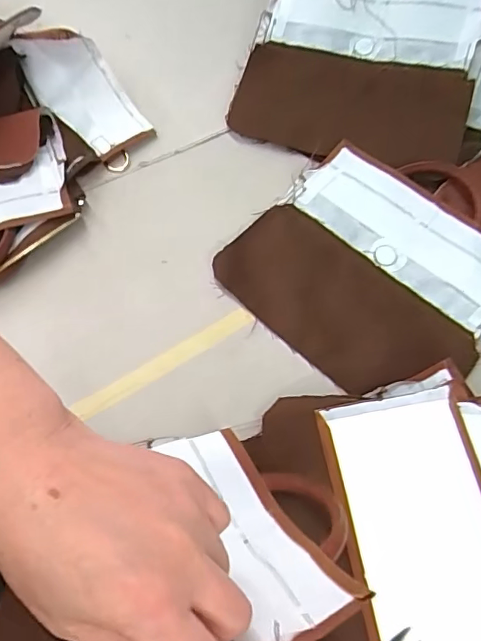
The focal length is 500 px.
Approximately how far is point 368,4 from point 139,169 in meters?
0.322

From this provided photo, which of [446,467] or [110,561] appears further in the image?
[446,467]

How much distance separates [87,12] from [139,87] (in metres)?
0.156

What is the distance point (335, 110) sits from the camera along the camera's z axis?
56.0 cm

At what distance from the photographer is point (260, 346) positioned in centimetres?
47.8

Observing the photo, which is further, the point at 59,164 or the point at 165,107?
the point at 165,107

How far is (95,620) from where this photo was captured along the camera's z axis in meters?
0.187

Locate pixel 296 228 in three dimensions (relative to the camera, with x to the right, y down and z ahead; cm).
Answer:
(5.6, -9.4, 51.0)

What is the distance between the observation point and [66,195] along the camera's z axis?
49.9 cm

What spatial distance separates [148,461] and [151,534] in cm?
3.6

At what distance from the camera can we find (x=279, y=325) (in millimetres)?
485

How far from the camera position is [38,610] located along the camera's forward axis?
19.8 cm

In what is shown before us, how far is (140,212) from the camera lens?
1.678ft

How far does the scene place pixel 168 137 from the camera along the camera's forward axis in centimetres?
57.7

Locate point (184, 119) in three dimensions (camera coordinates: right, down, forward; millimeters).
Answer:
(-68, -245, 597)

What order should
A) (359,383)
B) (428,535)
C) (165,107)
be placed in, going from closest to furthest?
(428,535), (359,383), (165,107)

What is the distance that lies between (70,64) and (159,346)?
33.3 cm

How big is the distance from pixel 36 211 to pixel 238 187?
212 millimetres

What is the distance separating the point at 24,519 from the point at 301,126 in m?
0.506

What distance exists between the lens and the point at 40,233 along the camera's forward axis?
1.585 feet

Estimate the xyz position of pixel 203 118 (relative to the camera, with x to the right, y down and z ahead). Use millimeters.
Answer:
(-45, -242, 590)

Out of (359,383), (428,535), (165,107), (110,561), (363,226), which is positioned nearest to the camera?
(110,561)

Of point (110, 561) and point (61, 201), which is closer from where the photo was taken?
point (110, 561)
